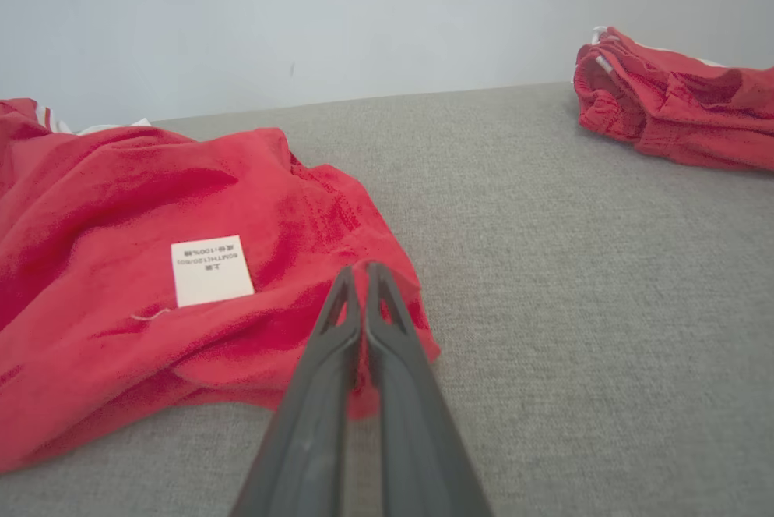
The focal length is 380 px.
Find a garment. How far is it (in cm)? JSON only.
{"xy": [700, 112], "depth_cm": 21.0}
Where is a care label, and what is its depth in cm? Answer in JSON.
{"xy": [212, 280], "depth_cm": 14.3}
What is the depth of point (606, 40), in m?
0.284
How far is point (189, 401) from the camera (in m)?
0.145
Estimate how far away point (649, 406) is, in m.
0.130
